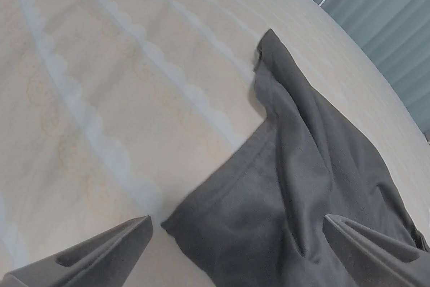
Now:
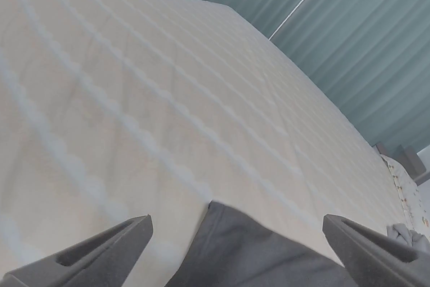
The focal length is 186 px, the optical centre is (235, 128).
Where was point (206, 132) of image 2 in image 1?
[248, 31]
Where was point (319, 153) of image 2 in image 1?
[366, 100]
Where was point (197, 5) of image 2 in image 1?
out of view
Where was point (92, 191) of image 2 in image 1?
[131, 32]
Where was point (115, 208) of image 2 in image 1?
[148, 47]
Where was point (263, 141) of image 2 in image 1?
[306, 60]
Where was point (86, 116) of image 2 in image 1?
out of view
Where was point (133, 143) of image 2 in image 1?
[177, 16]
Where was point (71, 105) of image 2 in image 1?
out of view
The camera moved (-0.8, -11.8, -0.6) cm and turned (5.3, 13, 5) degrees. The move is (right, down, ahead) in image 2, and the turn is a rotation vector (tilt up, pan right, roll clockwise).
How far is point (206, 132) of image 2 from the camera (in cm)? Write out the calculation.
In image 1: (248, 31)
Lens distortion: too large to triangulate
Depth: about 26.0 cm
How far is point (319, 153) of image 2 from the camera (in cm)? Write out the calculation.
In image 1: (366, 100)
Lens distortion: too large to triangulate
Depth: about 46.0 cm
